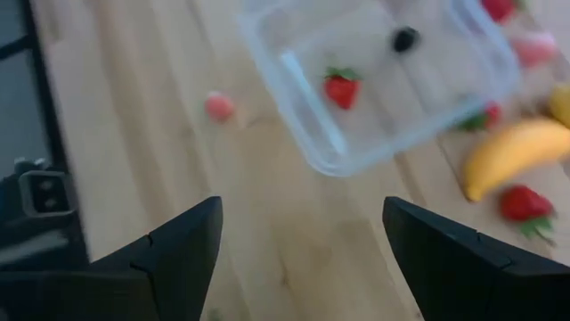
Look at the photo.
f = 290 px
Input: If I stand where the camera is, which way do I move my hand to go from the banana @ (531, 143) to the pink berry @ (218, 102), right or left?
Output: Left.
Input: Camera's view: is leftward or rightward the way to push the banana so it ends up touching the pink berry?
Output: Leftward.
